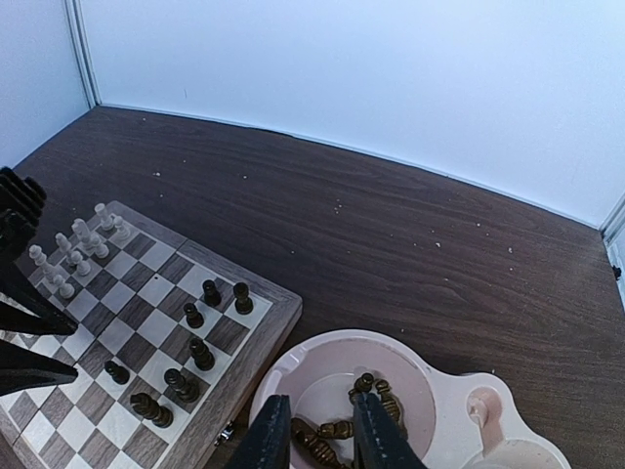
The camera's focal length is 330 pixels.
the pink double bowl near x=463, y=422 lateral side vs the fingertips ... Right.
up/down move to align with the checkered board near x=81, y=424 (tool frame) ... 13.7 cm down.
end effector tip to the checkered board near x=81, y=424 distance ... 24.5 cm.
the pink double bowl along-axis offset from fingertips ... 6.7 cm.
